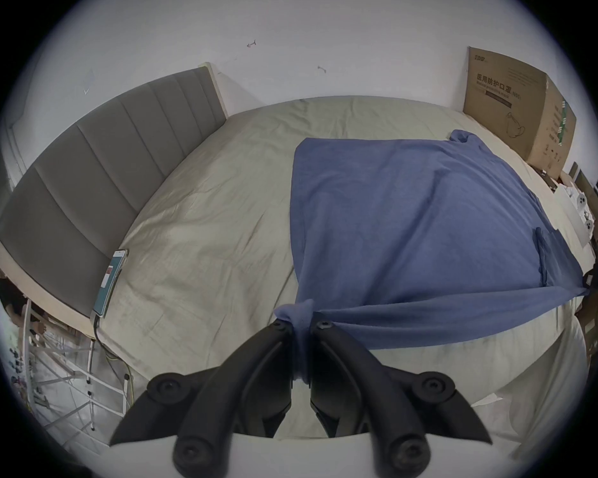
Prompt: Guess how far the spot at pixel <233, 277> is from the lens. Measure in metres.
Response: around 0.212 m

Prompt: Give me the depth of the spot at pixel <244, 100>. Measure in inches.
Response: around 32.3 in

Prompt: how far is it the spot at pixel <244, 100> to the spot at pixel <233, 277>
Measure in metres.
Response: around 1.071 m

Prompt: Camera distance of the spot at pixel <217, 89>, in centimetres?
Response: around 72.8 cm

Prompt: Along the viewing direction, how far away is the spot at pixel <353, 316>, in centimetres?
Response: around 14.6 cm

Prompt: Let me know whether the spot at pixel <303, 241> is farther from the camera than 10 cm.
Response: yes

